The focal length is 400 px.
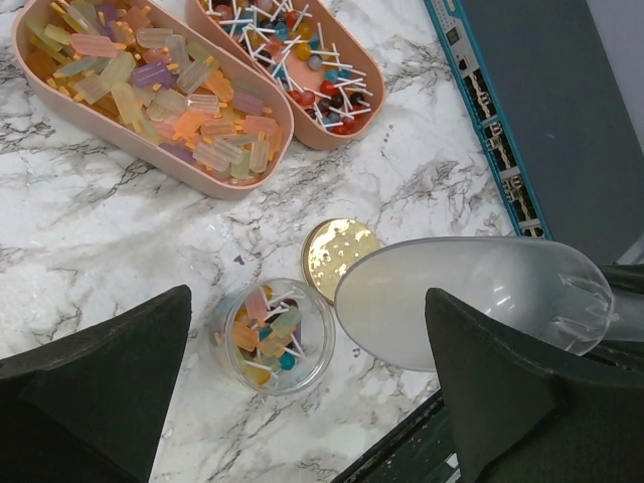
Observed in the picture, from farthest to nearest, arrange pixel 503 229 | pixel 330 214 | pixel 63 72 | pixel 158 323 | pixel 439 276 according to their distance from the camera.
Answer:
pixel 503 229, pixel 330 214, pixel 63 72, pixel 439 276, pixel 158 323

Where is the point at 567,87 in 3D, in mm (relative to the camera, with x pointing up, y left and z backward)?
(217, -329, -530)

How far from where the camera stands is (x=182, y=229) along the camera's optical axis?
1.037 feet

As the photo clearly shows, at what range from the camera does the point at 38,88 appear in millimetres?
254

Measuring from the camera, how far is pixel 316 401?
0.348 m

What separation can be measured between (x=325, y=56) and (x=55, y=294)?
1.018ft

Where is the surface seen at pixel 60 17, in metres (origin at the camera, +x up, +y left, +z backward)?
(0.156, 0.181, -0.266)

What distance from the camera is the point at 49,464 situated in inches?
2.88

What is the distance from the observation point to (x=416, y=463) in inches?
15.20

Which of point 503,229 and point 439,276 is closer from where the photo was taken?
point 439,276

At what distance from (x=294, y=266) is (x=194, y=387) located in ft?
0.422

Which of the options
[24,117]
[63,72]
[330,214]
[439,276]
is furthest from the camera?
[330,214]

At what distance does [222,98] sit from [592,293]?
295 millimetres

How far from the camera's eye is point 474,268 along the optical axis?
15.5 centimetres

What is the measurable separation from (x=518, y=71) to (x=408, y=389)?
0.402 m

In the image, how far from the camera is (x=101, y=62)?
273 millimetres

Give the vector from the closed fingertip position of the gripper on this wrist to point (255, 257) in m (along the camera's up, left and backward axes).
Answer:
(0.010, 0.054, -0.192)

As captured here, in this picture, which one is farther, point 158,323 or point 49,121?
point 49,121

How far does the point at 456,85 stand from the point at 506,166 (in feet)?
0.396

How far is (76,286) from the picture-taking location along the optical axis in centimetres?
27.7

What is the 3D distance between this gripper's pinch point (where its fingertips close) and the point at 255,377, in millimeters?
181

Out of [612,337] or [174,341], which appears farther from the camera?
[612,337]

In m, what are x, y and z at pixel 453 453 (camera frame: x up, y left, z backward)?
(-0.216, -0.134, -0.409)

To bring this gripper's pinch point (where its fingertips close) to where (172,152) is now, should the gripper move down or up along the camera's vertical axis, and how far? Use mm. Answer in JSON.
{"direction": "up", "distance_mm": 90}

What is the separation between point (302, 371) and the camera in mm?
346

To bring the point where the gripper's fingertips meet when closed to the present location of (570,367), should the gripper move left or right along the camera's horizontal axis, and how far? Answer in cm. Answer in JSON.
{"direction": "right", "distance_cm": 5.3}

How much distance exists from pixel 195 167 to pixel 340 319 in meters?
0.202
